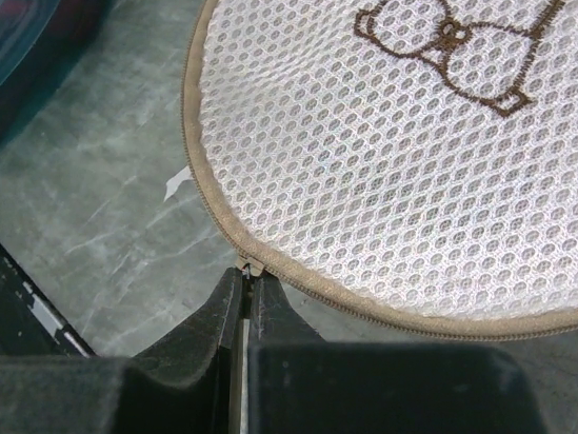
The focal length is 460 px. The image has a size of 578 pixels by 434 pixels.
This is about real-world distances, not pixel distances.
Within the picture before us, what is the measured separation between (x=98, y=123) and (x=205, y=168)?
216 millimetres

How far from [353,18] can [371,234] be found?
67mm

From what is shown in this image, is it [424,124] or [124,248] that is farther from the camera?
[124,248]

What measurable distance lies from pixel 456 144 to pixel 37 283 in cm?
28.9

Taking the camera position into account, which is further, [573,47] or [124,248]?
[124,248]

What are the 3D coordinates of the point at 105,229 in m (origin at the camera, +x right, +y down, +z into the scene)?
(-0.122, 0.008, 0.298)

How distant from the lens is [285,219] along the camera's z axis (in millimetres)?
133

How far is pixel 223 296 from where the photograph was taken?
11.3 centimetres

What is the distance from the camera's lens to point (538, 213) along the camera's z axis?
116 millimetres

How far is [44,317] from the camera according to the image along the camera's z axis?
0.29m

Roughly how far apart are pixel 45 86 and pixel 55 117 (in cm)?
2.7

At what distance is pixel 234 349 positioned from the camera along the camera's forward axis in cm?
8.2

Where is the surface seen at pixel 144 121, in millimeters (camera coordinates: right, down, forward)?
(-99, -65, 309)

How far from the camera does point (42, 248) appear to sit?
1.017 ft

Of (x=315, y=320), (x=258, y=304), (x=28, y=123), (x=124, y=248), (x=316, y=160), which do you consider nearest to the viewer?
(x=258, y=304)

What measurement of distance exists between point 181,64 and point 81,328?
0.613 feet

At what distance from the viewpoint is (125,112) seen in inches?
12.43

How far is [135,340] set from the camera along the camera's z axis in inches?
10.74

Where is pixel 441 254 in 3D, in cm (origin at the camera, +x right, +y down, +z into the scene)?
(3.9, 1.0, 12.0)

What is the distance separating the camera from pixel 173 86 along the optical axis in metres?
0.31

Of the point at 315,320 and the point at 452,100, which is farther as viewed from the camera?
the point at 315,320

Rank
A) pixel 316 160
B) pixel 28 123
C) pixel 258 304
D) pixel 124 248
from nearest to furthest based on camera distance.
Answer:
pixel 258 304 → pixel 316 160 → pixel 124 248 → pixel 28 123

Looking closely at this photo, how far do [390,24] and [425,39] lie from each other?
0.039 ft
